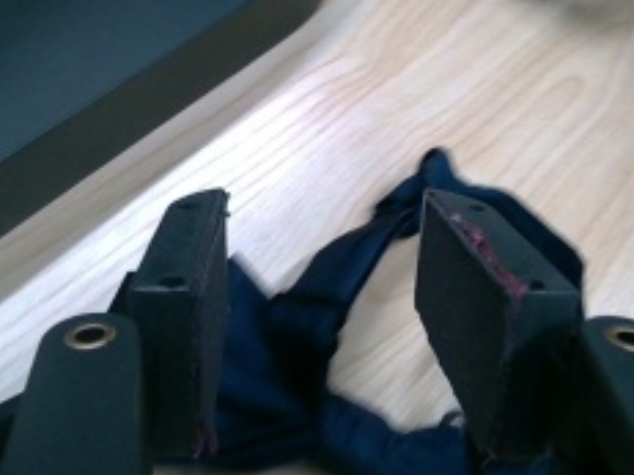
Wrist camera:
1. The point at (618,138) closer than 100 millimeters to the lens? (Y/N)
N.
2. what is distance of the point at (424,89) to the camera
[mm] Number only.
205
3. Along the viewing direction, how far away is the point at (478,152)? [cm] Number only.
19.6
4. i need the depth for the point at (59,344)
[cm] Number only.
6.6
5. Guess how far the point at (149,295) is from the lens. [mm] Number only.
72
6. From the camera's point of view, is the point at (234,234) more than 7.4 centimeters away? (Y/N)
Y.
